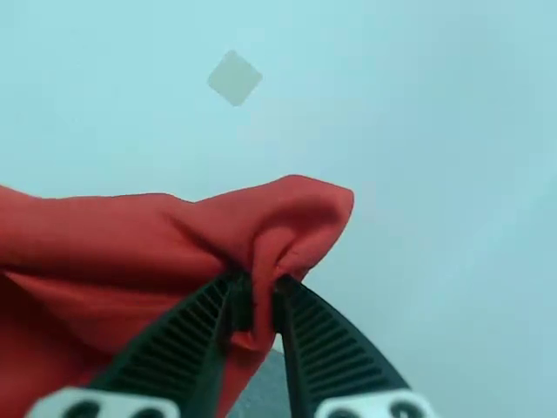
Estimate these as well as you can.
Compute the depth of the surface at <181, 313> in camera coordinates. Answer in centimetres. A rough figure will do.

10 centimetres

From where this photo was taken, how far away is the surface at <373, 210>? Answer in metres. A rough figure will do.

0.57 metres

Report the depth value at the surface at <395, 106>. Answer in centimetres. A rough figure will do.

52 centimetres

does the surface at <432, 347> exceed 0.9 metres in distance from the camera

no

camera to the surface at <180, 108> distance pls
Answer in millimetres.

497 millimetres

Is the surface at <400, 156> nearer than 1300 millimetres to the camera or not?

yes

